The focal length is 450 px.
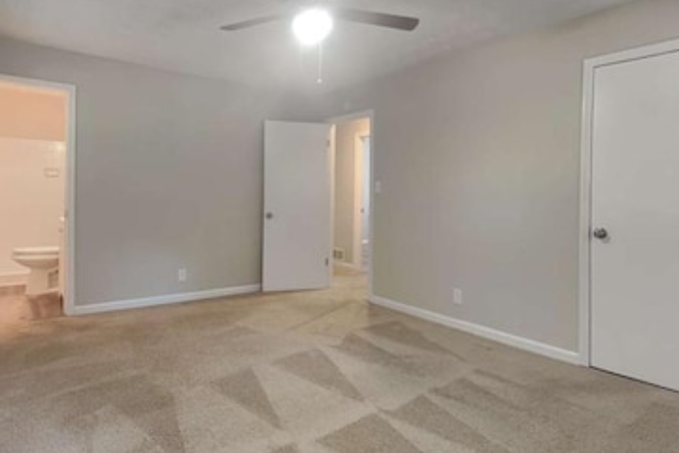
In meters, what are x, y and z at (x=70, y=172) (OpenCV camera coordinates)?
(-2.26, -0.47, 3.73)

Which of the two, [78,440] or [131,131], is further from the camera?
[131,131]

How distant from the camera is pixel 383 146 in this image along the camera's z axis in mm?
4323

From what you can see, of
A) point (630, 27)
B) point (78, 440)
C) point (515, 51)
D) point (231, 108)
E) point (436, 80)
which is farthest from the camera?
point (231, 108)

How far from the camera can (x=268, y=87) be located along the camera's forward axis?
4.78 metres

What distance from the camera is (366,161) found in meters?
6.68

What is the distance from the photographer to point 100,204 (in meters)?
3.89

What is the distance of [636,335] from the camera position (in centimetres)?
278

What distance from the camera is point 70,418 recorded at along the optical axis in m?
2.21

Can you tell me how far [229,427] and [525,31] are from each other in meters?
3.11

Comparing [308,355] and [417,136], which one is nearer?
[308,355]

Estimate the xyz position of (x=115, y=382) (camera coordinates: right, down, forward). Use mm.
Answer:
(-1269, 868, 2603)

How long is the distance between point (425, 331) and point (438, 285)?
0.42 meters

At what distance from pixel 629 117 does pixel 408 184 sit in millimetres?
1807

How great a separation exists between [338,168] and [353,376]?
4.22 m

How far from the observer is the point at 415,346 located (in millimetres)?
3324

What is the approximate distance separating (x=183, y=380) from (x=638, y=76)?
320 cm

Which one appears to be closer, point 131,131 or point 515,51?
point 515,51

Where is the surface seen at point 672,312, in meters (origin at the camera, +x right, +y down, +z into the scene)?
(1.89, 0.47, 2.64)

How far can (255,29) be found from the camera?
10.1 ft

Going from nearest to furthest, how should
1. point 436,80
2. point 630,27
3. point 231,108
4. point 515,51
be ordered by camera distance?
point 630,27 < point 515,51 < point 436,80 < point 231,108

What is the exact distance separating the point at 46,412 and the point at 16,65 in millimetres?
2710

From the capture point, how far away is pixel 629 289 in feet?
9.16
